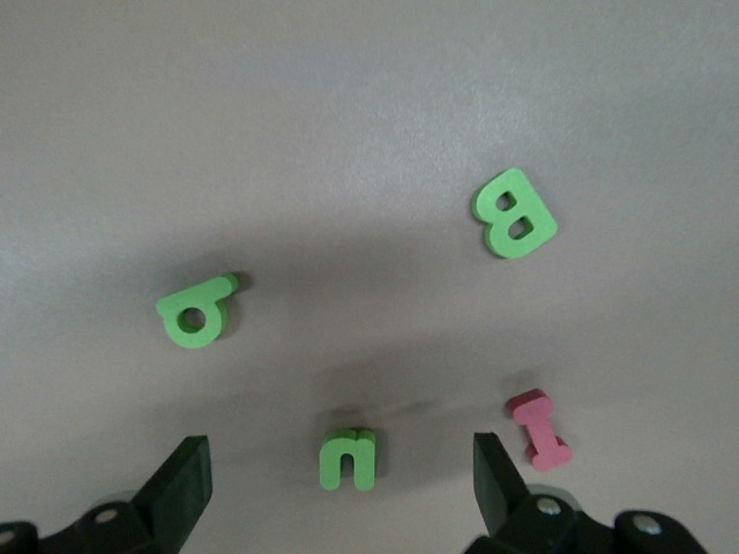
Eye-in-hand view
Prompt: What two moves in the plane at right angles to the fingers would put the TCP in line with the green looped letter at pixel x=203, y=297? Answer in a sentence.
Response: Correction is 5.5 centimeters left and 5.1 centimeters up.

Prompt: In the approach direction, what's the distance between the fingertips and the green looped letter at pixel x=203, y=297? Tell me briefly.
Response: About 1.8 centimeters, forward only.

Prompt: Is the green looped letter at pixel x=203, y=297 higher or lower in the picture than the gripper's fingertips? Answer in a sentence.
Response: In the picture, the green looped letter at pixel x=203, y=297 appears higher than the gripper's fingertips.

